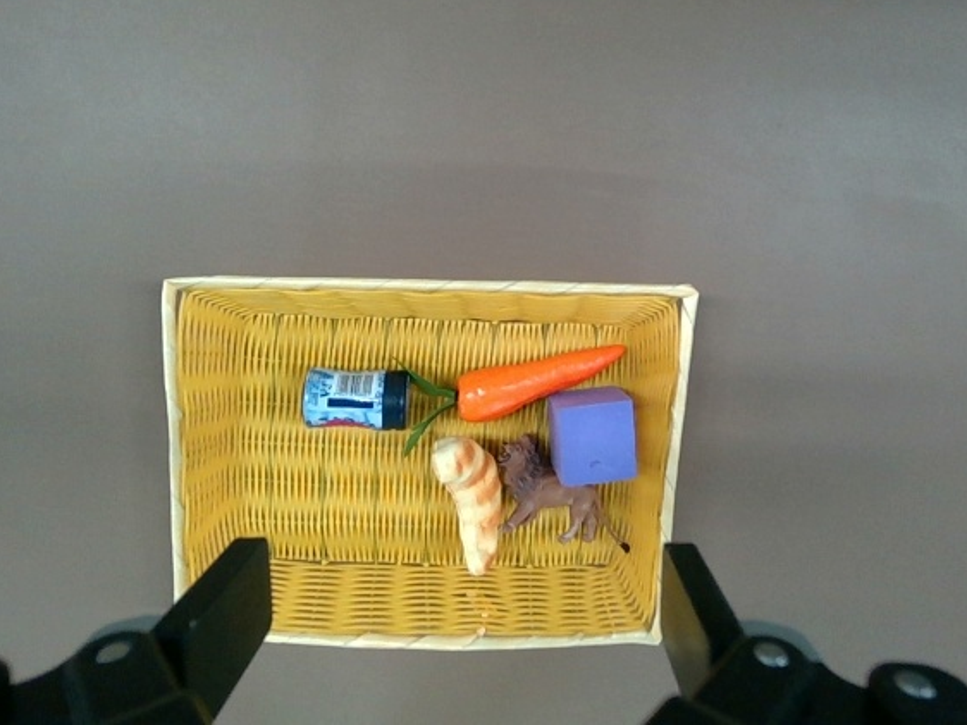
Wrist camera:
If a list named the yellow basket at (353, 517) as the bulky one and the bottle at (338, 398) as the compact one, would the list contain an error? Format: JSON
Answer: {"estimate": "no"}
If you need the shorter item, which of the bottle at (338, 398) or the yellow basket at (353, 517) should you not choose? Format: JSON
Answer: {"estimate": "the yellow basket"}
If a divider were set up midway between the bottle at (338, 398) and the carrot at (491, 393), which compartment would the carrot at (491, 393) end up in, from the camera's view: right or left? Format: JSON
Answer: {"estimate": "right"}
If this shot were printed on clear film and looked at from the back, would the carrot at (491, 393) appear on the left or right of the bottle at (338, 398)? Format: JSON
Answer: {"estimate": "left"}
